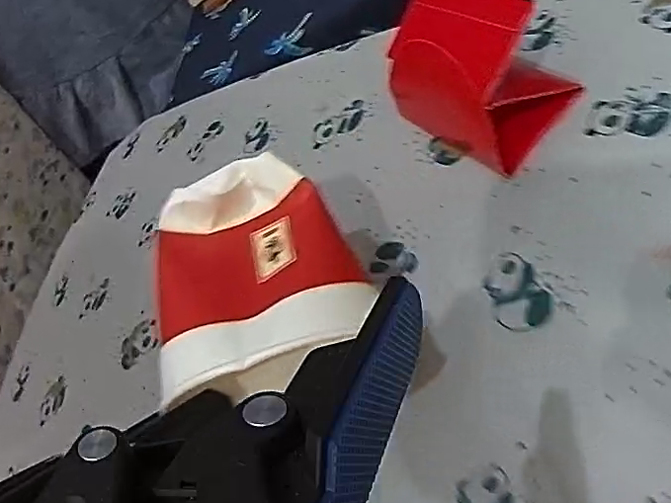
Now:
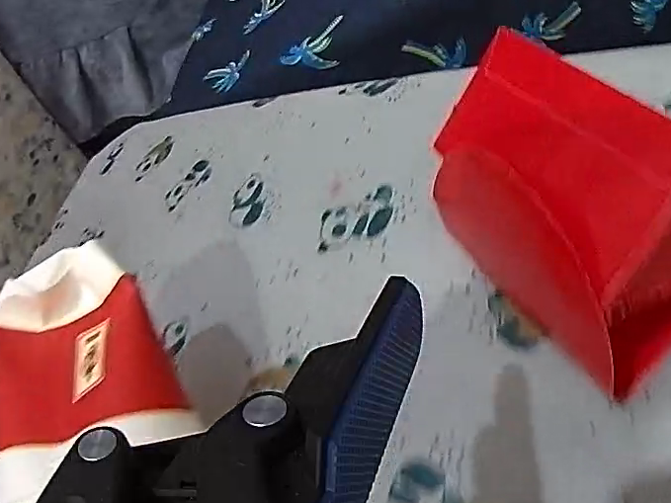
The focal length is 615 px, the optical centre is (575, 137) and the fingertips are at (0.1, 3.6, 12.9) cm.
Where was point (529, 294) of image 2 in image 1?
[452, 130]
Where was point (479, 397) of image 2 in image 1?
[425, 198]
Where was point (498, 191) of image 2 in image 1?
[428, 69]
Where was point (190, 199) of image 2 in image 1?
[208, 148]
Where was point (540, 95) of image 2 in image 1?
[450, 6]
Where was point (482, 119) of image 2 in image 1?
[415, 29]
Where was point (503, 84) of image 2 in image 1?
[427, 6]
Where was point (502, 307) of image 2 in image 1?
[437, 146]
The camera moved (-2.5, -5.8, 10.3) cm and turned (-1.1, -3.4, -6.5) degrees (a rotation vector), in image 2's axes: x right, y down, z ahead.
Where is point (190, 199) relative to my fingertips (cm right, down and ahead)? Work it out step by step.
Same point in image 1: (208, 148)
Lens distortion: too large to triangulate
Depth by eye ≈ 27.1 cm
Right of the camera ≈ -19.9 cm
Down from the camera ≈ 3.2 cm
From the fingertips = (right, down, depth) − fingertips = (-19.9, 3.2, 27.1) − (0.1, 3.6, 12.9) = (-20.0, -0.4, 14.2) cm
Between the fingers? no
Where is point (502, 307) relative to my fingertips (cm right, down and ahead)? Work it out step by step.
Same point in image 1: (437, 146)
Lens distortion: small
Without the rotation = (437, 146) rotated by (1.1, 3.4, 6.5) degrees = (475, 121)
Parallax in y = 121 − 307 = -186 px
Pixels from centre = 121 − 137 = -16 px
Depth = (focal length × move down − pixels from centre × move ahead) ÷ parallax = (615 × (-5.8) − (-16) × 10.3) ÷ (-186) = (-3567 − (-164.8)) ÷ (-186) = -3402.2 ÷ (-186) = 18.3 cm
Right of the camera = (x − centre x) × depth ÷ focal length = (502 − 575) × 18.3 ÷ 615 = -2.2 cm
Down from the camera = (y − centre y) × depth ÷ focal length = (307 − 137) × 18.3 ÷ 615 = 5.1 cm
From the fingertips = (right, down, depth) − fingertips = (-2.2, 5.1, 18.3) − (0.1, 3.6, 12.9) = (-2.3, 1.5, 5.4) cm
Between the fingers? no
